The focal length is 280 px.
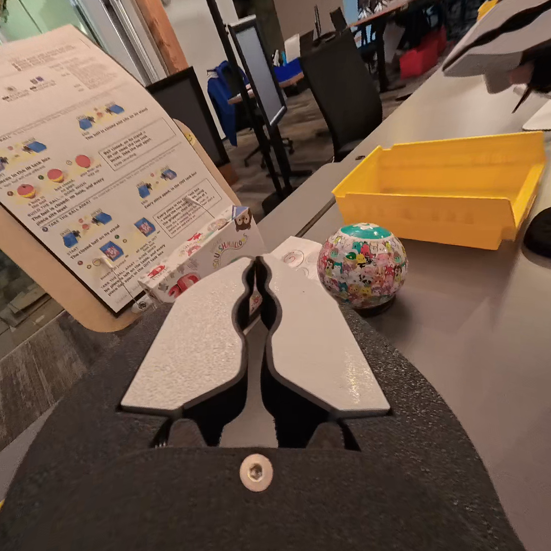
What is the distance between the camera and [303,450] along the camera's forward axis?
5.3 centimetres

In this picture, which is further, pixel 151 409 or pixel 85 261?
pixel 85 261

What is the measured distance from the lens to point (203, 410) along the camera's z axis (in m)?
0.065

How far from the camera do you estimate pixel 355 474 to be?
0.165 feet

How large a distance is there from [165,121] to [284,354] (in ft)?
1.721

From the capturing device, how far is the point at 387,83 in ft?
13.050

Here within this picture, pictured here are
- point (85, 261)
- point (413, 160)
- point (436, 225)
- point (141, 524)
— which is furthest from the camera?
point (413, 160)

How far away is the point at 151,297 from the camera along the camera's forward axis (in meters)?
0.381

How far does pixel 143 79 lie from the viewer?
3885 millimetres

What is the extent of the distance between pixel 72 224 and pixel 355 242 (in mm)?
401

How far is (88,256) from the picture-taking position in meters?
0.396

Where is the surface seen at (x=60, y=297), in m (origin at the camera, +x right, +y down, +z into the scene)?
(-0.305, 0.032, 0.376)

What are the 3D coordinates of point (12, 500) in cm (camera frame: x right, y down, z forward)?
(-4.6, 3.9, 4.6)

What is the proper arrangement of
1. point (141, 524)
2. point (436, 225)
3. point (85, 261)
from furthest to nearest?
point (436, 225) > point (85, 261) > point (141, 524)

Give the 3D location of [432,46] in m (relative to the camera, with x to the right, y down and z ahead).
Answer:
(2.034, -2.991, 3.814)

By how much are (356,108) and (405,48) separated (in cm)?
471.8

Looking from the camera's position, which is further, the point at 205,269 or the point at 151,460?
the point at 205,269

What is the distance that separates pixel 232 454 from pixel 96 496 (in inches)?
0.90

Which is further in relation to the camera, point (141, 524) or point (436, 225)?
point (436, 225)

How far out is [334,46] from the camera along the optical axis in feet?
4.460

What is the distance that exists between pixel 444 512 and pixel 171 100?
1.088m

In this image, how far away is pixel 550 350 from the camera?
13.25 inches

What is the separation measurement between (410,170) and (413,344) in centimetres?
44.1
